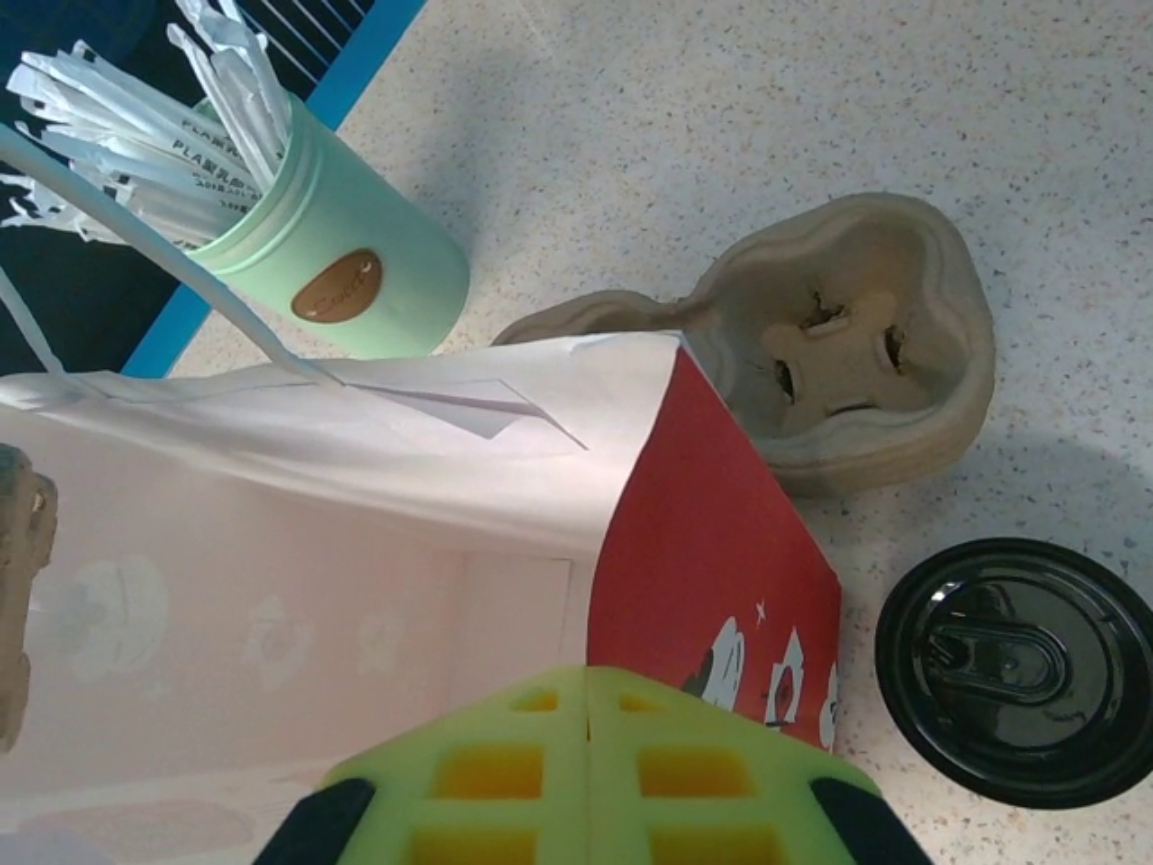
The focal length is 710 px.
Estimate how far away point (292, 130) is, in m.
0.339
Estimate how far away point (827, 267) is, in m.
0.287
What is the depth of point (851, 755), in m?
0.304
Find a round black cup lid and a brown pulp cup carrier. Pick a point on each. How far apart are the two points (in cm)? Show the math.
Round black cup lid: at (1015, 647), depth ≈ 25.5 cm
Brown pulp cup carrier: at (838, 328), depth ≈ 30.3 cm
Offset across the image ≈ 13.3 cm
Depth offset = 30.3 - 25.5 = 4.8 cm
Distance = sqrt(offset across the image^2 + depth offset^2) = sqrt(13.3^2 + 4.8^2) = 14.1 cm
